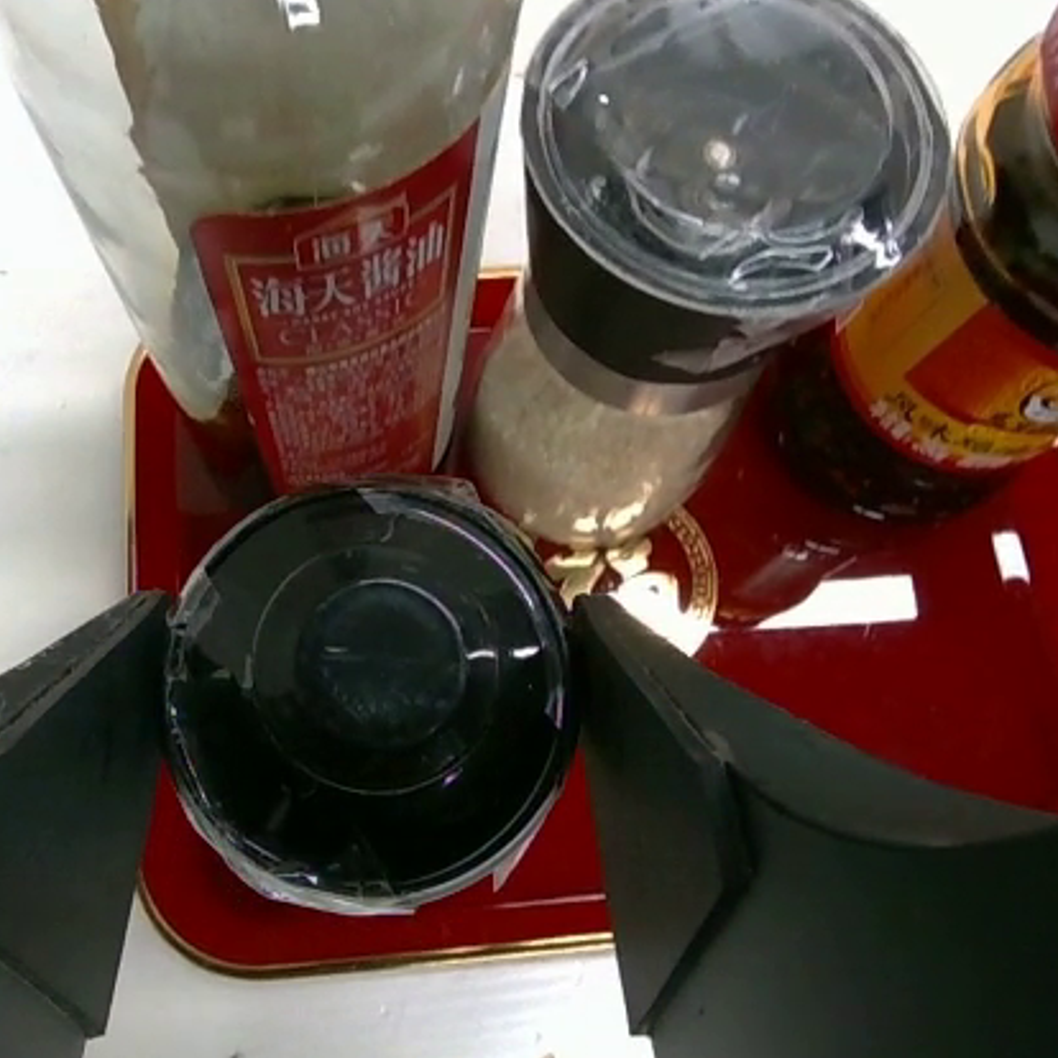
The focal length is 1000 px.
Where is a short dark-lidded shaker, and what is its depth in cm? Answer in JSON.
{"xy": [737, 136], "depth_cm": 14.2}
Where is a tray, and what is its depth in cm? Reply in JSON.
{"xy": [959, 647], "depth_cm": 25.3}
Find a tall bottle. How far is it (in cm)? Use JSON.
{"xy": [259, 65], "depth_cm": 10.4}
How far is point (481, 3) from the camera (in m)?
0.108
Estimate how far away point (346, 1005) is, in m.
0.229
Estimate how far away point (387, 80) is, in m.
0.106
